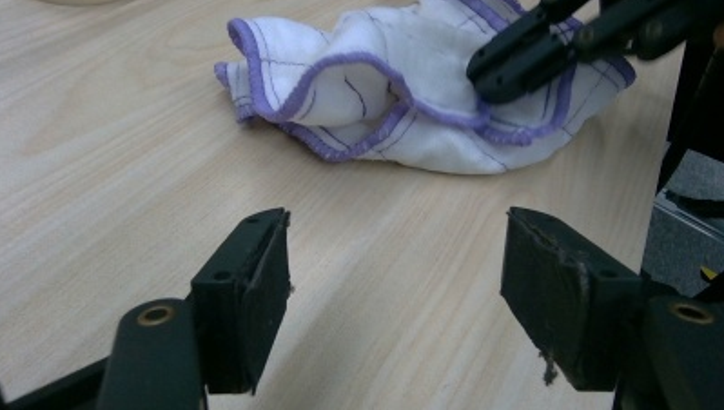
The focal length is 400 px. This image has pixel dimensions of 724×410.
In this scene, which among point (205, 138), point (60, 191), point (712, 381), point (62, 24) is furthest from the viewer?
point (62, 24)

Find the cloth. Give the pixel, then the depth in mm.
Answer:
(391, 98), 169 mm

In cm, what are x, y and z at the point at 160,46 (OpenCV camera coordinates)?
(-10.5, -8.3, 20.5)

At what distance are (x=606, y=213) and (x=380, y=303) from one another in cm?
13.6

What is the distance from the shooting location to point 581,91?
0.191 meters

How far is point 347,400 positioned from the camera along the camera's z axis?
0.130m

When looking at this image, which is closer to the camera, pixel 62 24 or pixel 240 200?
pixel 240 200

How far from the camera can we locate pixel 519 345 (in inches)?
6.00

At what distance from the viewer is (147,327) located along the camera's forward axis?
6.2cm

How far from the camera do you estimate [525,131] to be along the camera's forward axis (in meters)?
0.188

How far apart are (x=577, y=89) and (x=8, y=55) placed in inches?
10.55

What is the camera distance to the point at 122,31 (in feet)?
0.676

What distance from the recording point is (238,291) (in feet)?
0.224

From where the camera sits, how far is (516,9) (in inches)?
8.51

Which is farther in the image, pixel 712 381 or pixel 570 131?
pixel 570 131

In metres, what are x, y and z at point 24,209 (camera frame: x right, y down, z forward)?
(-0.123, 0.002, 0.144)

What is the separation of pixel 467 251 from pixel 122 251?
0.136 meters

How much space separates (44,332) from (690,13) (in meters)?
0.247
